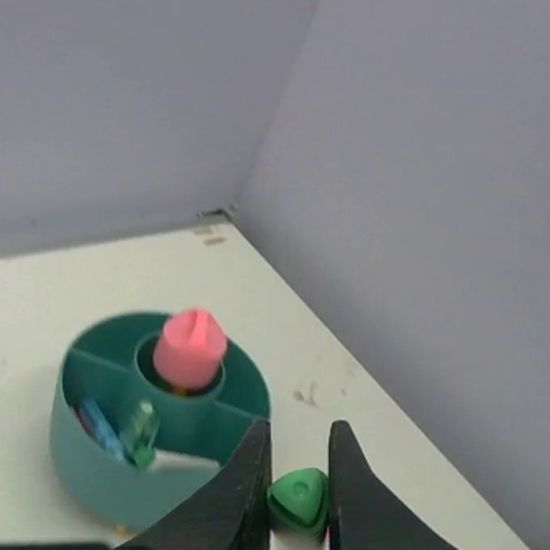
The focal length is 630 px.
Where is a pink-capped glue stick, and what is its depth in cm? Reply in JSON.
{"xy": [190, 348], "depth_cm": 39.4}
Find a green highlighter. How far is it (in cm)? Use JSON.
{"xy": [297, 497], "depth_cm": 11.9}
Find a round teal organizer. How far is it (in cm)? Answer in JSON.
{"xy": [108, 364], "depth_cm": 43.4}
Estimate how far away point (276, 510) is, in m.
0.120
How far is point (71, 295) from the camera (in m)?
0.588
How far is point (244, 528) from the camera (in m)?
0.088
